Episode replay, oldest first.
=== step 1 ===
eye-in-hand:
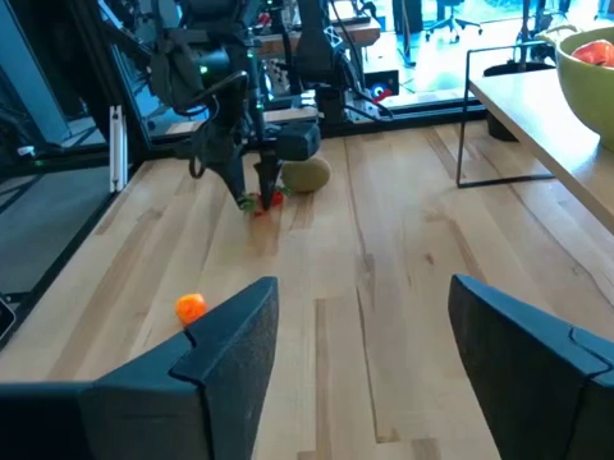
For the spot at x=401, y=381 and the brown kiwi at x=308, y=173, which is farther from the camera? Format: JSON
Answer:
{"result": "brown kiwi at x=308, y=173"}
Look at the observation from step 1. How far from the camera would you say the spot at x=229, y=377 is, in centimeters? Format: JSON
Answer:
{"result_cm": 7.0}
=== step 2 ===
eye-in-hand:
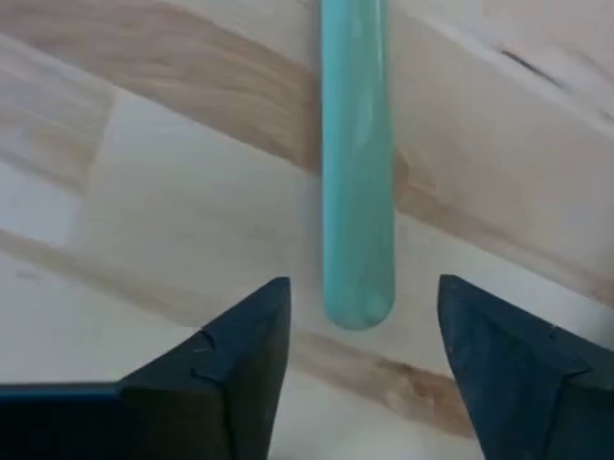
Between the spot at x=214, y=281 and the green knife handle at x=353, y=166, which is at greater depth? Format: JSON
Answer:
{"result": "spot at x=214, y=281"}
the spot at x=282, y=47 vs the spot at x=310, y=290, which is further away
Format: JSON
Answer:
{"result": "spot at x=310, y=290"}
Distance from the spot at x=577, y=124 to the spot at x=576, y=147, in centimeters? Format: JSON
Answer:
{"result_cm": 0.7}
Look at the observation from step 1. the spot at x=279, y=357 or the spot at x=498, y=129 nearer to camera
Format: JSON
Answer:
{"result": "spot at x=279, y=357"}
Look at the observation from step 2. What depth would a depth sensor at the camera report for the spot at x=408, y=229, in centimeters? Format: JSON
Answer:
{"result_cm": 12.3}
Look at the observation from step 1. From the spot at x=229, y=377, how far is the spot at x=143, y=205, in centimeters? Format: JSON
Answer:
{"result_cm": 64.4}
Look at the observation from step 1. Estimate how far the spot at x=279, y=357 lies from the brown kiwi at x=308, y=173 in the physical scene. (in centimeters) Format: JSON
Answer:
{"result_cm": 29.4}
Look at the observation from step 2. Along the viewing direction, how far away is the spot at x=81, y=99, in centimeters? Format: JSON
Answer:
{"result_cm": 10.5}
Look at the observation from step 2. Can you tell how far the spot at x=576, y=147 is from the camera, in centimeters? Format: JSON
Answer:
{"result_cm": 11.6}
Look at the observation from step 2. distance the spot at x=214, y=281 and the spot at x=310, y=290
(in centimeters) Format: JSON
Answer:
{"result_cm": 2.9}
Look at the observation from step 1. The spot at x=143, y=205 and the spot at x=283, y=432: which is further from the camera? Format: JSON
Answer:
{"result": "spot at x=143, y=205"}
